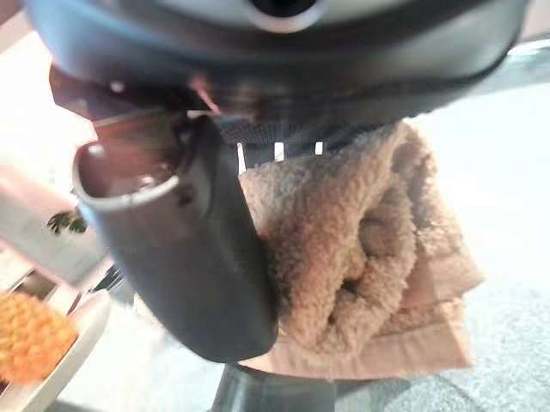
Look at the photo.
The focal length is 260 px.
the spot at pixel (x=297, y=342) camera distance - 76 millimeters
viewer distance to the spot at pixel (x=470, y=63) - 49 millimeters
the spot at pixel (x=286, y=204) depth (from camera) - 85 millimeters
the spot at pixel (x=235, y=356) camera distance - 79 millimeters
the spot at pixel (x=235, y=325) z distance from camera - 74 millimeters
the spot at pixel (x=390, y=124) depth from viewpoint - 74 millimeters
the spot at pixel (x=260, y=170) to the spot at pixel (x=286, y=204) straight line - 18 millimeters
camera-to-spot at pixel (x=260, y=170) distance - 94 millimeters
